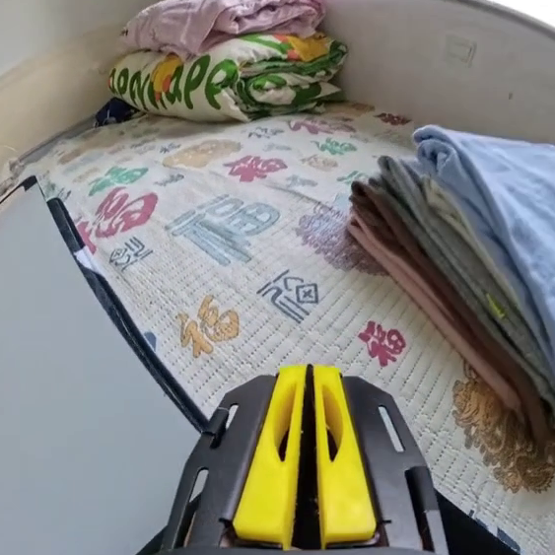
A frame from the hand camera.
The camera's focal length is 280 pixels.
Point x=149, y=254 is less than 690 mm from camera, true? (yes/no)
Yes

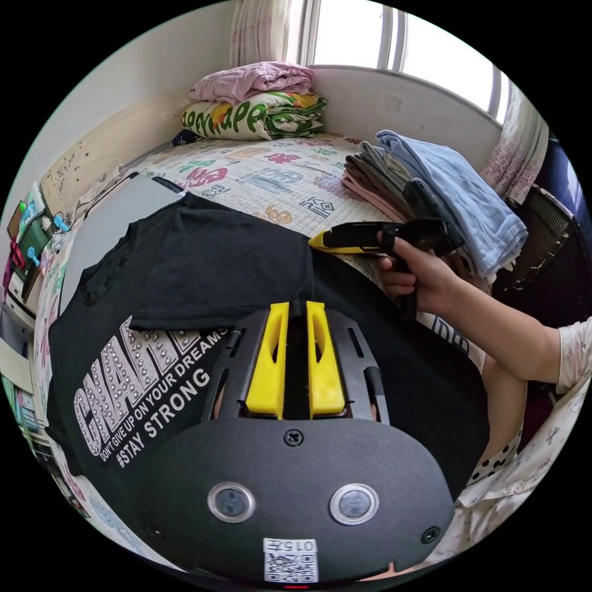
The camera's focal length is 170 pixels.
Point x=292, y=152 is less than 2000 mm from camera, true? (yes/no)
Yes

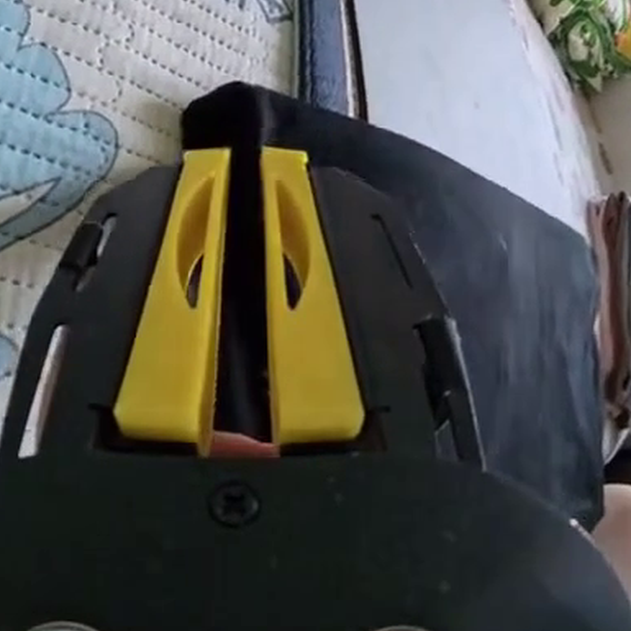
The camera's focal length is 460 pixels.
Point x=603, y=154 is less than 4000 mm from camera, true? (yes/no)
Yes

